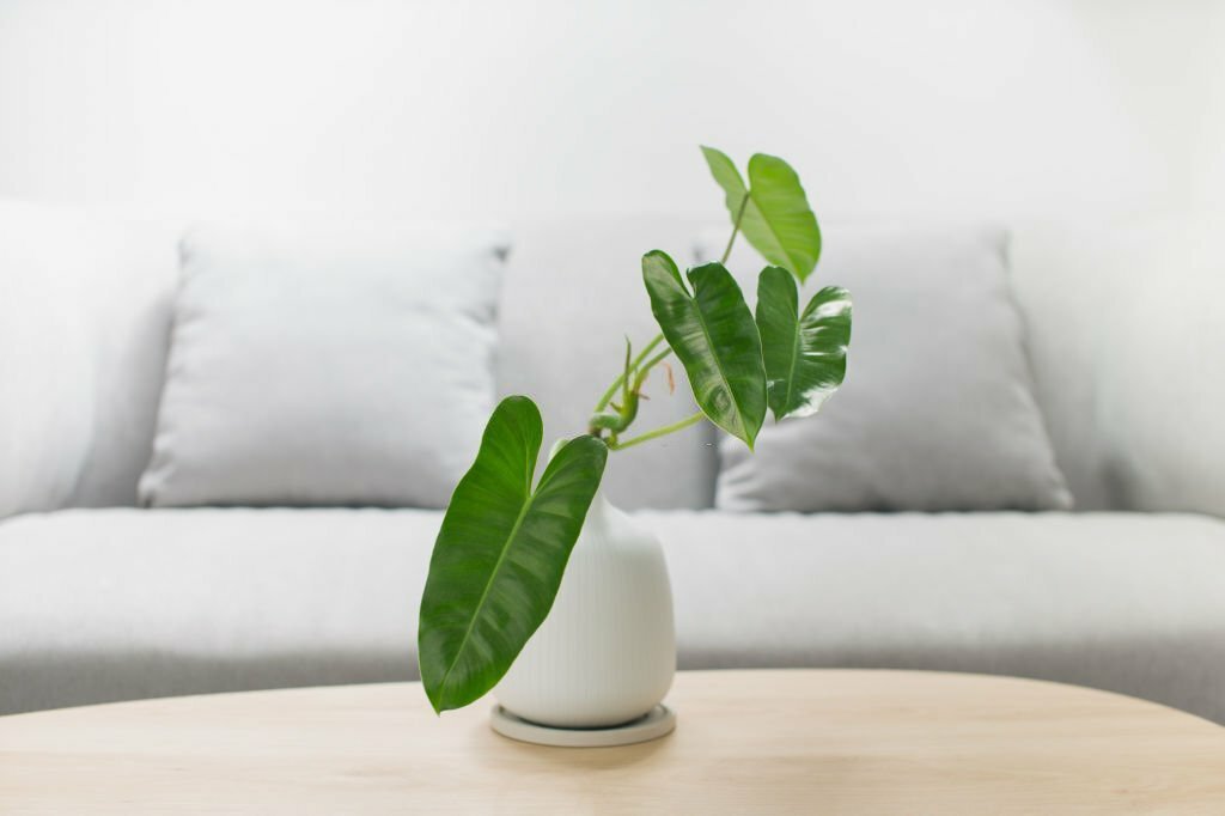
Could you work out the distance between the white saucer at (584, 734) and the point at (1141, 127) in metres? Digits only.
1.99
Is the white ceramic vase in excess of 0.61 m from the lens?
Yep
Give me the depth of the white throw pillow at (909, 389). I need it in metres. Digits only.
2.20
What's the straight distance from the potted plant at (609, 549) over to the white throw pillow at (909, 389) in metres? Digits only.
1.06
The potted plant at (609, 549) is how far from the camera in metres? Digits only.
1.22
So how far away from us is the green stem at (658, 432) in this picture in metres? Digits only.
1.24
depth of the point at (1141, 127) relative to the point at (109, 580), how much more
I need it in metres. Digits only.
1.19
